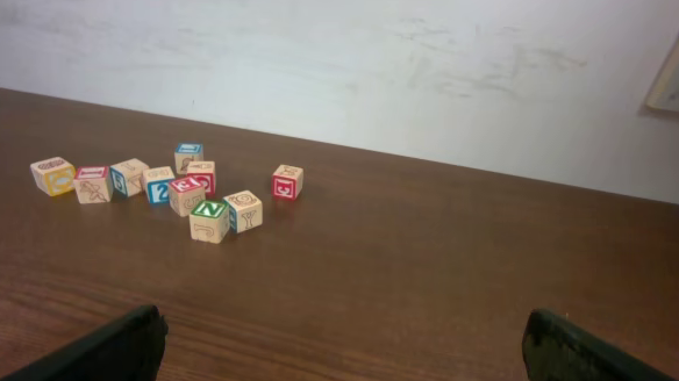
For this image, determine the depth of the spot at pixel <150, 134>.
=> approximately 59.0 centimeters
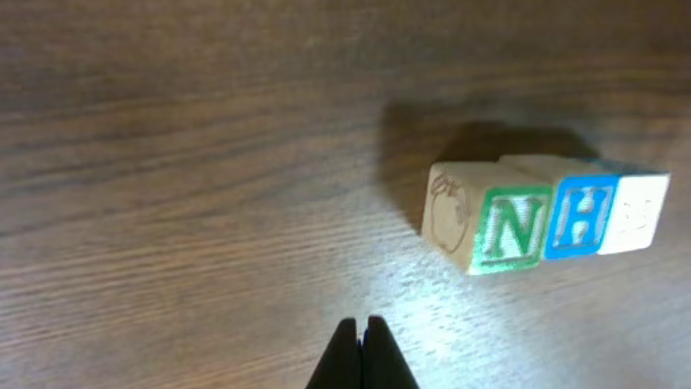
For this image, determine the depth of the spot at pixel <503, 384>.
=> approximately 20.9 centimeters
